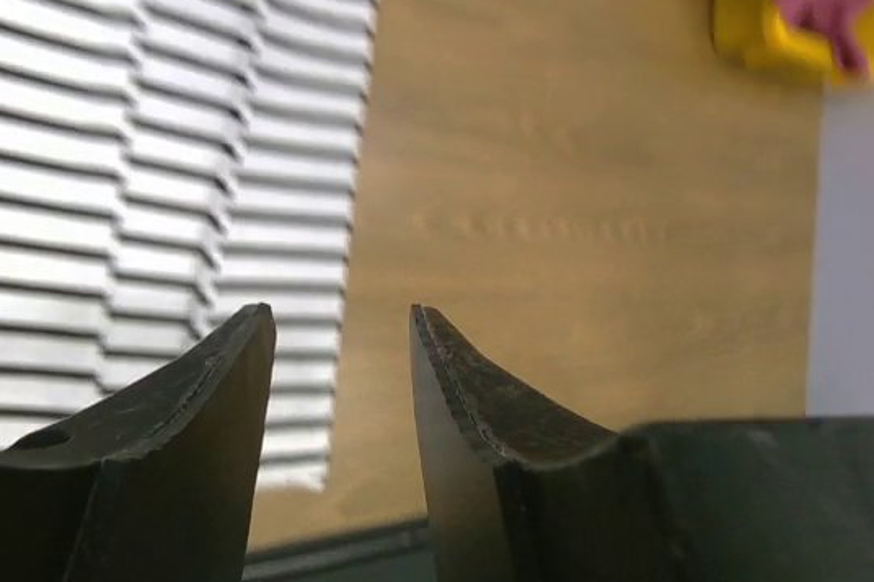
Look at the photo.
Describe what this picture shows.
Two dark gripper fingers point over a wooden surface with a black-and-white striped, folded item on the left and a yellow and pink object in the top right corner.
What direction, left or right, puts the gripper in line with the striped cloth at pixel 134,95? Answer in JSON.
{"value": "left"}
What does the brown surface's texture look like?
It has a wood-grain look.
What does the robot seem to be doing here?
It may be about to handle the striped, folded item, though the gripper is still empty.
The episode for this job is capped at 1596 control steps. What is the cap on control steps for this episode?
1596 control steps
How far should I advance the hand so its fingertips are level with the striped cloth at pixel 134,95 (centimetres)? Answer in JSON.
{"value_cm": 16.9}
